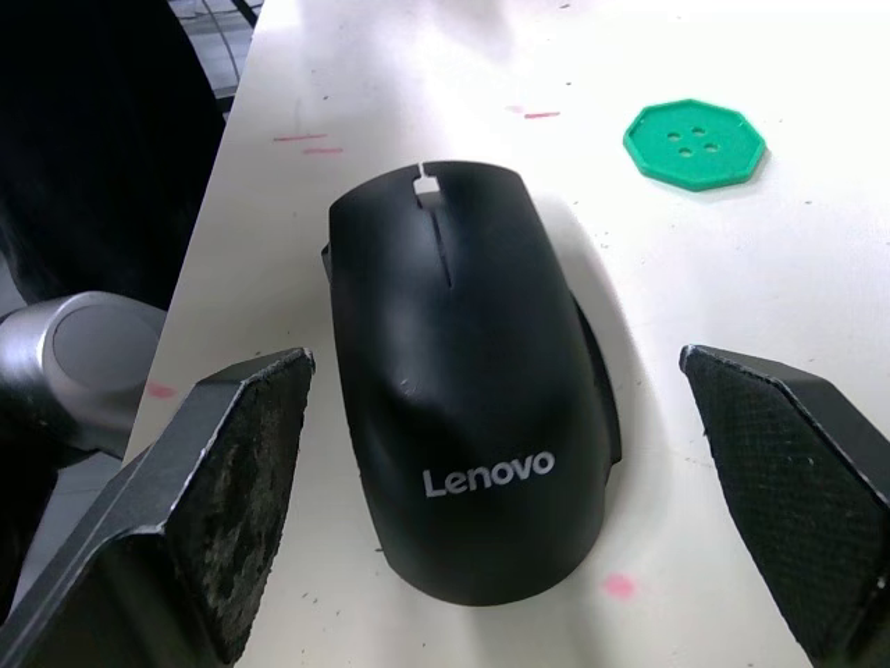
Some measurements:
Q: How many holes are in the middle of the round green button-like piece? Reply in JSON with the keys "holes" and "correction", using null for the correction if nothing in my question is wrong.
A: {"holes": 4, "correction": "The green piece is not round; it has straight edges and corners, like an octagon."}
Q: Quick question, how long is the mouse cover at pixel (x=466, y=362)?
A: 11.2 cm
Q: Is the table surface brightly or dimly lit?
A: The table surface is brightly lit, especially toward the top of the photo.
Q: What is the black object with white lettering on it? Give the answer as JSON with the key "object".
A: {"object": "computer mouse"}
